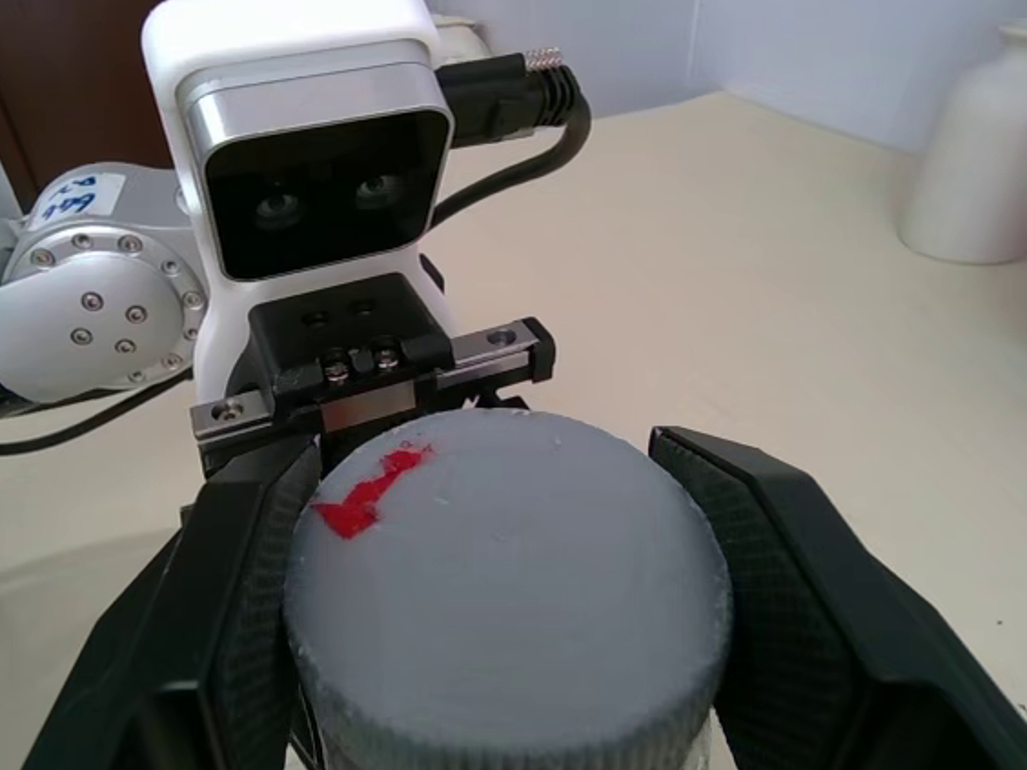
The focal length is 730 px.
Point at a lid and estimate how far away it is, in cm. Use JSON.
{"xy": [501, 587], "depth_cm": 7.4}
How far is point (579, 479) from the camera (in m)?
0.085
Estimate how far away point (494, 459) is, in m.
0.089
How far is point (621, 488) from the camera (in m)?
0.083
